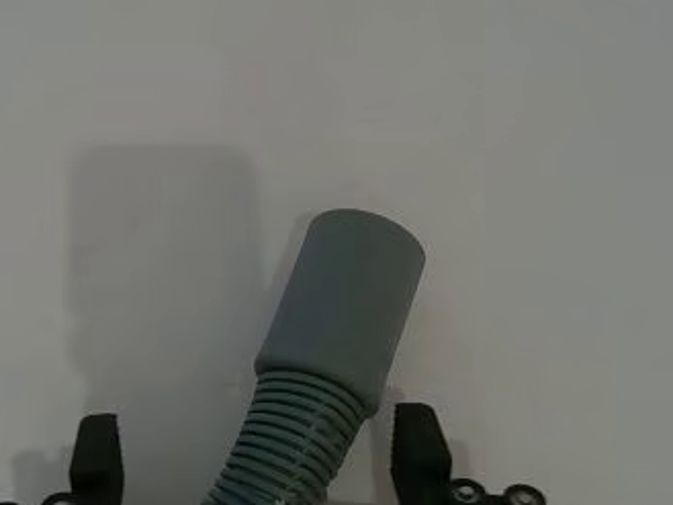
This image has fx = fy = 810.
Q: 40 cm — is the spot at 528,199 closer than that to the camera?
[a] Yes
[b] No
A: [a] Yes
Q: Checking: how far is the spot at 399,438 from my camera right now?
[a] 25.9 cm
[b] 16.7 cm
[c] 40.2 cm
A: [b] 16.7 cm
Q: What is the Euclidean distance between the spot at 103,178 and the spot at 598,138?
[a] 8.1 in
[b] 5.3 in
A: [b] 5.3 in
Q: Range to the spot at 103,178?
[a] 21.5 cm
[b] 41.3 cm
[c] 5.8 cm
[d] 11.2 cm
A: [a] 21.5 cm
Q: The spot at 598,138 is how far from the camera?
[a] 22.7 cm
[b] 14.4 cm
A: [a] 22.7 cm
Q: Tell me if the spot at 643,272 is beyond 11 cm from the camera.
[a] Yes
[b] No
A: [a] Yes
